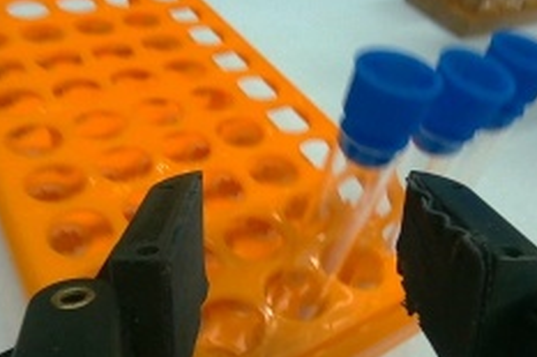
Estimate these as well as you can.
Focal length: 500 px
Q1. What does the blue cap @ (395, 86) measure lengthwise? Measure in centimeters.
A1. Roughly 2.2 centimeters.

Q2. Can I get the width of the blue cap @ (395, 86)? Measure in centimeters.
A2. Just about 1.4 centimeters.

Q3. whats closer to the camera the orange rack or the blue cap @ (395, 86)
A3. The blue cap is closer to the camera.

